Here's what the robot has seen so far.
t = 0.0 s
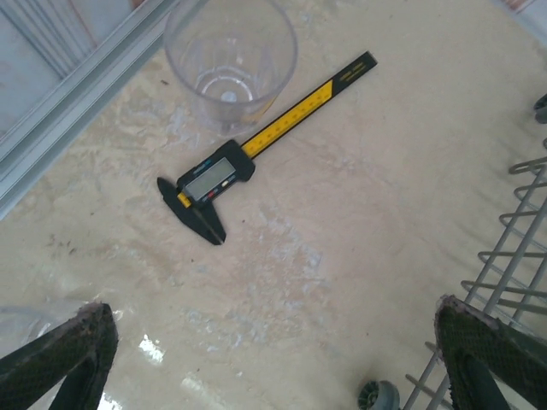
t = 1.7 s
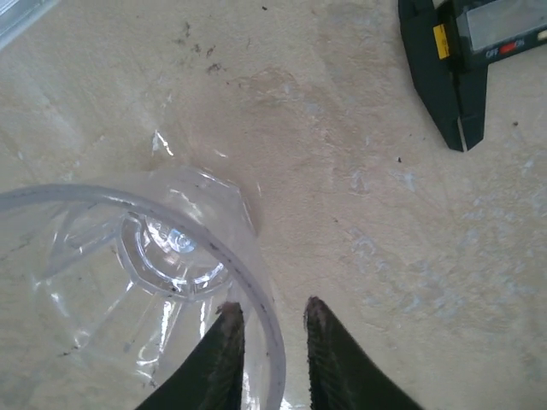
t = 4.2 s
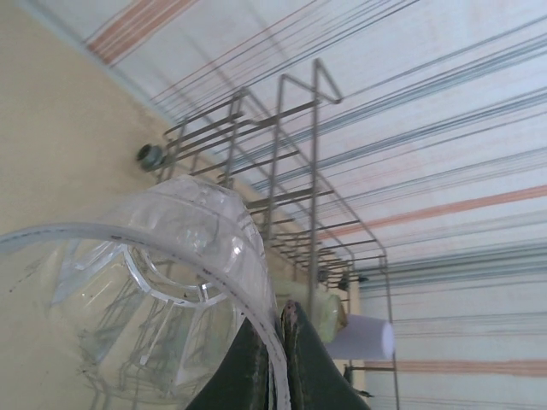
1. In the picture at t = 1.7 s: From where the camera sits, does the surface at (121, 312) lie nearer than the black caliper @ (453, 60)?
no
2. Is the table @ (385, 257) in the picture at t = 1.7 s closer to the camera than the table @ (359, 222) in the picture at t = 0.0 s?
yes
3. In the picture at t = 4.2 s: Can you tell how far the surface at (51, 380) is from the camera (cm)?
28.2 cm
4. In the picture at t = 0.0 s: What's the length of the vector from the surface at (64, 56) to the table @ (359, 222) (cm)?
30.1 cm
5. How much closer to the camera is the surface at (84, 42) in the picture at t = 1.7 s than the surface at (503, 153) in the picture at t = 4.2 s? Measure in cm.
40.4 cm
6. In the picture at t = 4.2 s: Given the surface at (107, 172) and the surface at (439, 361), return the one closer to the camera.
the surface at (107, 172)
